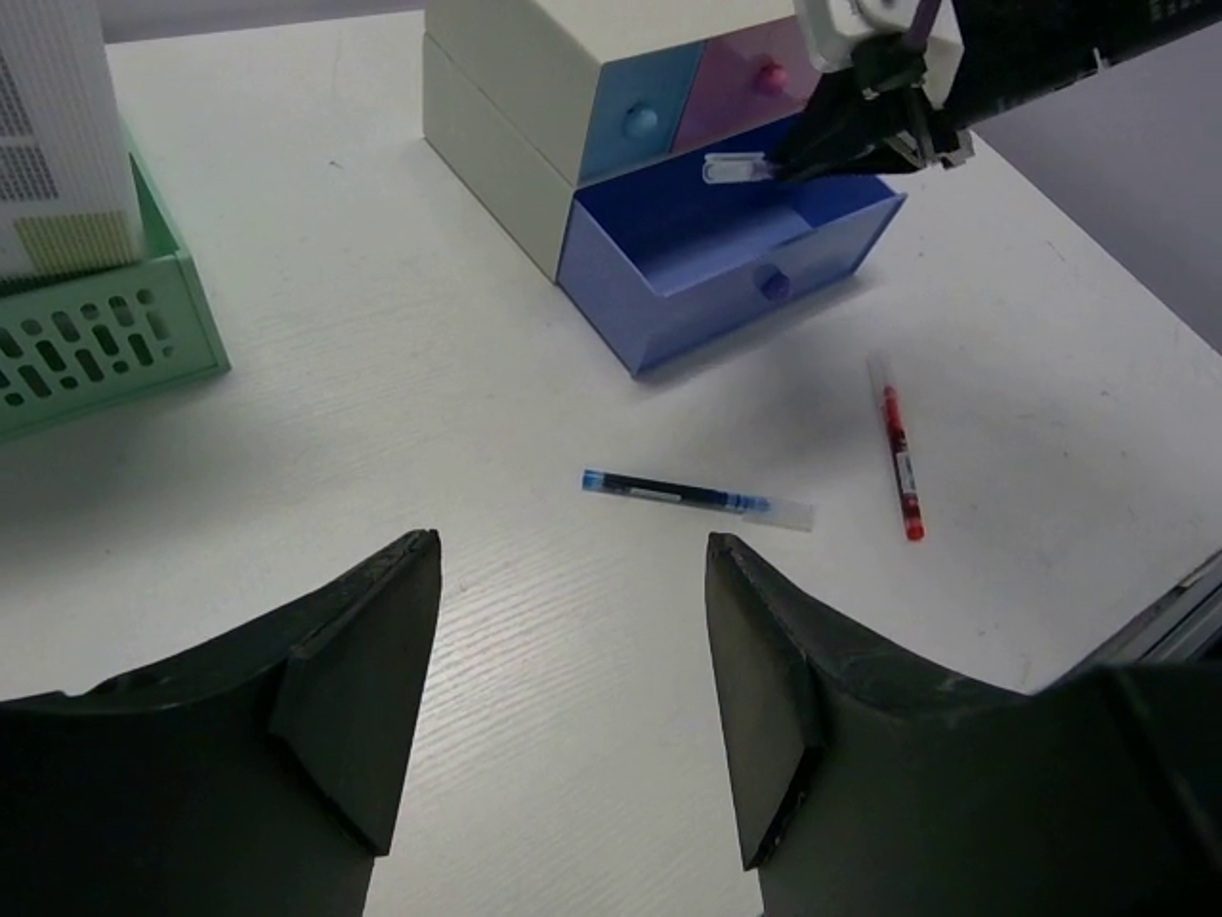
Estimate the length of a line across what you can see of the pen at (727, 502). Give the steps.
Actual size ≈ 14.2 cm
Opposite edges: (583, 475), (812, 518)
Size in the image = √((812 − 583)² + (518 − 475)²) = 233 px
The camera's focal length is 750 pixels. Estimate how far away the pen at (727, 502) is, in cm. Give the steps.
Depth = focal length × actual size / size in the image = 750 × 14.2 / 233 = 45.7 cm
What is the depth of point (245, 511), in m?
0.388
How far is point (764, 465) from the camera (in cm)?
46.9
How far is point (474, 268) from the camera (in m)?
0.504
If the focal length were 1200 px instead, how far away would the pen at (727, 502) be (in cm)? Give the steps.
Depth = focal length × actual size / size in the image = 1200 × 14.2 / 233 = 73.1 cm
